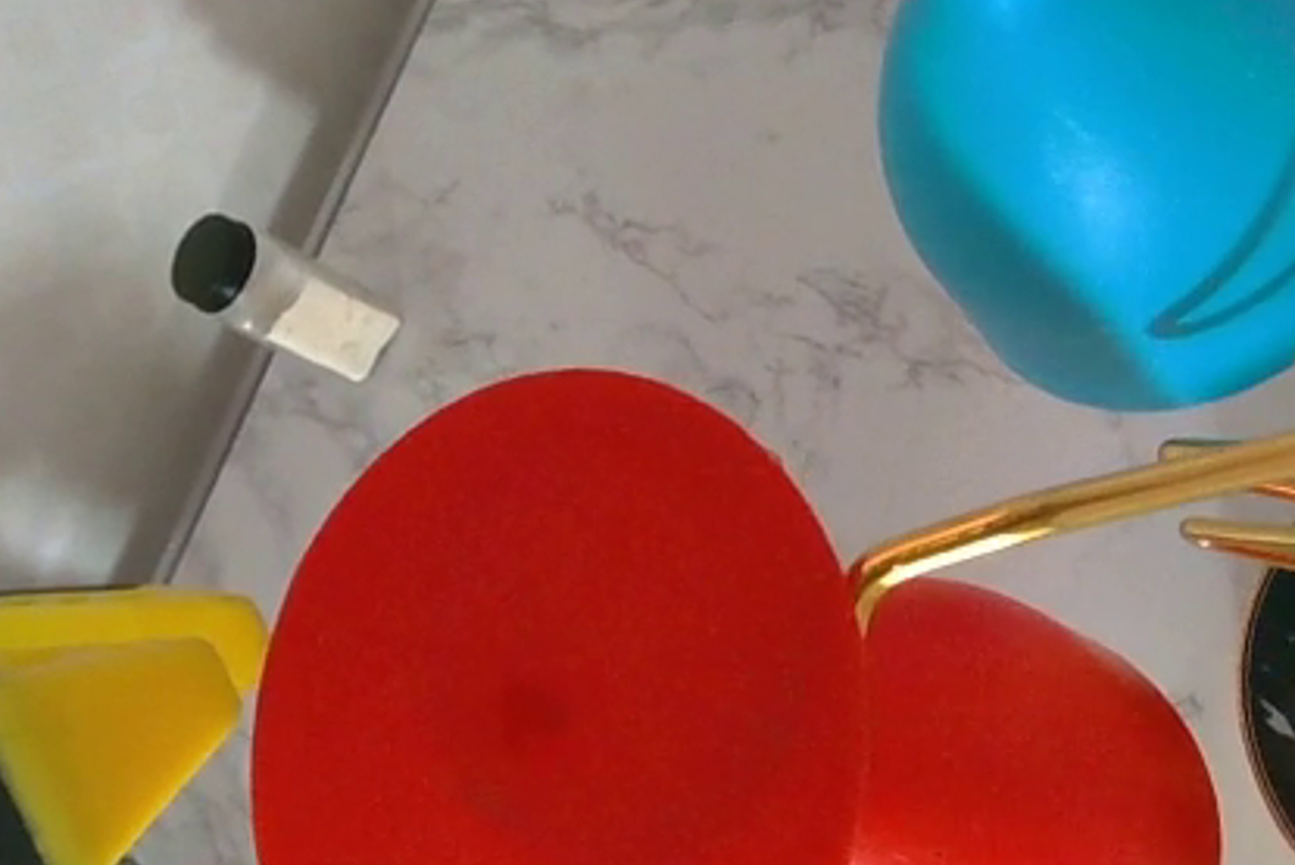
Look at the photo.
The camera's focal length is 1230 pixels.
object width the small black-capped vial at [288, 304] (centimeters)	4.4
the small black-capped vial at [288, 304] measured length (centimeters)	11.0
